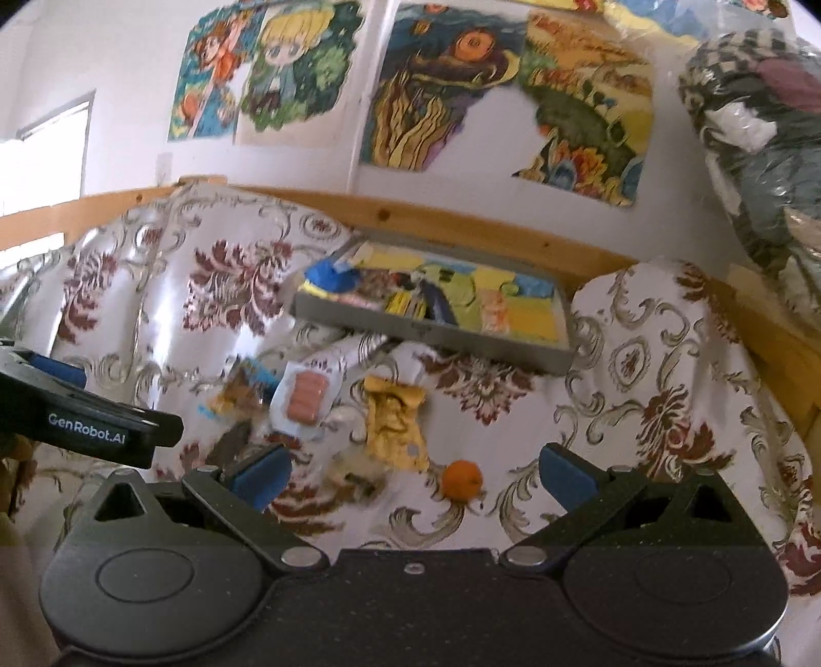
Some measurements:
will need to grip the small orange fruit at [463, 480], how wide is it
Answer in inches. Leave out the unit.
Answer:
1.4
